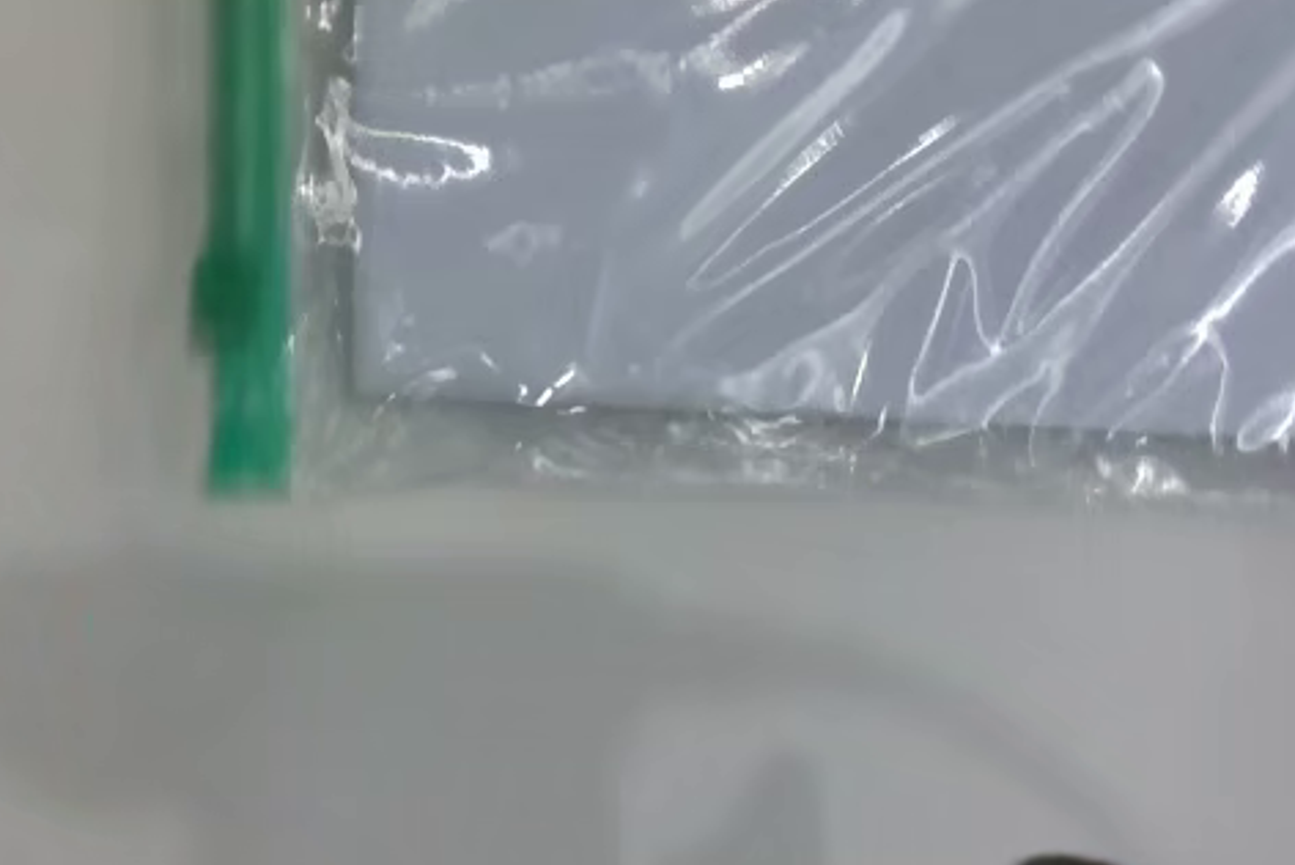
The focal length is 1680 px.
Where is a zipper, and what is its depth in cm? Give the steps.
Pixel: (242, 166)
Edges: (209, 207), (289, 207)
Span in pixels = 289 − 209 = 80 px
True span ≈ 1.1 cm
Distance from the camera = focal length × true span ÷ span in pixels = 1680 × 1.1 ÷ 80 = 23.1 cm
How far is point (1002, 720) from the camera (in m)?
0.258
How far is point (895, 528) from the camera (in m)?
0.255
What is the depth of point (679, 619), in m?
0.247
